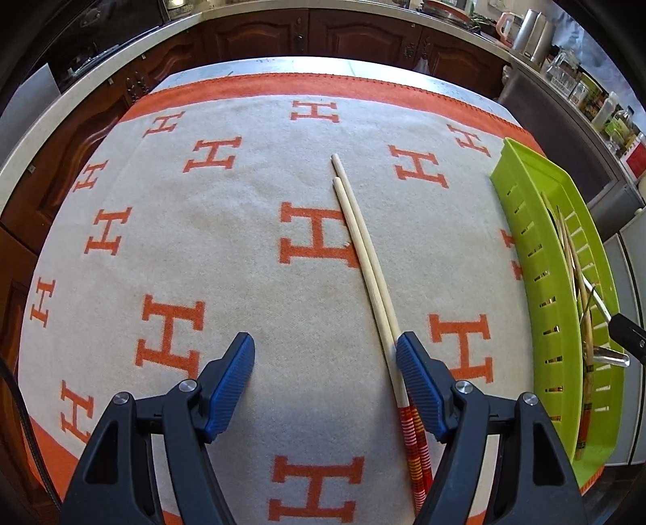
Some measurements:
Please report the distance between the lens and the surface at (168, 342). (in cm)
Relative to the camera, the surface at (168, 342) sits at a depth of 11.9 centimeters.
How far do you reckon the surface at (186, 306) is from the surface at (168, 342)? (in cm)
Straight-line distance, the surface at (186, 306) to the surface at (168, 342): 2.4 centimeters.
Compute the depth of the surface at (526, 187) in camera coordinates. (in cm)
The surface at (526, 187) lies at roughly 13.9 centimeters from the camera.
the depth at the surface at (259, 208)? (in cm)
The camera's distance to the surface at (259, 208) comes out to 15.7 centimeters.
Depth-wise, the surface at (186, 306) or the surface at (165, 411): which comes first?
Between the surface at (165, 411) and the surface at (186, 306), the nearer to the camera turns out to be the surface at (165, 411).
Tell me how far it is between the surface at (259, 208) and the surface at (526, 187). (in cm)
From the surface at (259, 208) to the surface at (526, 187) it is 20.7 centimeters.
